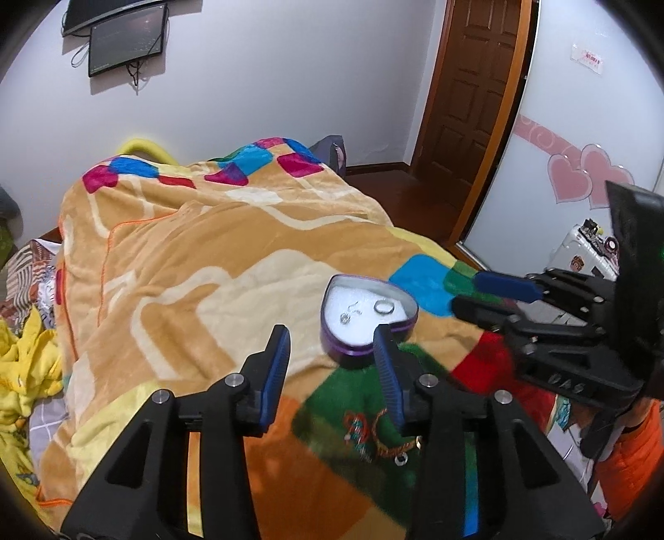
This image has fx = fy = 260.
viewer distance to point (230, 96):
1054 mm
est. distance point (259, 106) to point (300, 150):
779 mm
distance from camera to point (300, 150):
724 mm
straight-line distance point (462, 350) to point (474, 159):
1818 mm
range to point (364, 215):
582 mm
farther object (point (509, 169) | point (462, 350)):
point (509, 169)
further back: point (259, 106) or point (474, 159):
point (474, 159)
